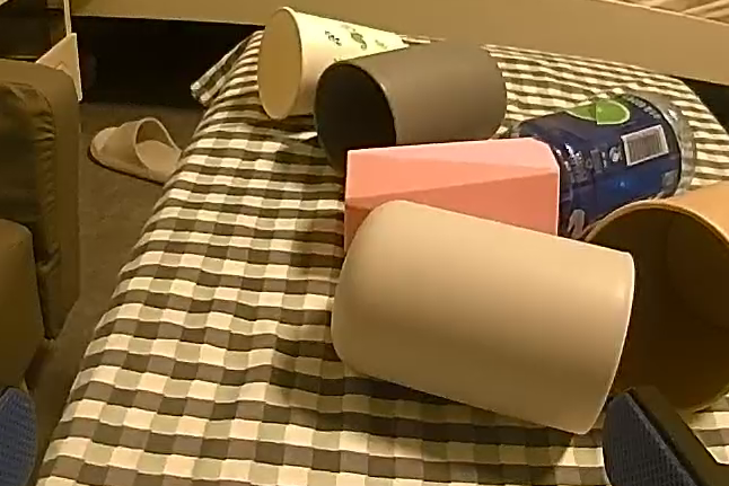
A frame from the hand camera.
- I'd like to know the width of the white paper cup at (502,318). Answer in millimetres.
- 65 mm
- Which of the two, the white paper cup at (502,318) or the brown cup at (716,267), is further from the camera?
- the brown cup
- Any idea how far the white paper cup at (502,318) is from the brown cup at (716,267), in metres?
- 0.132 m
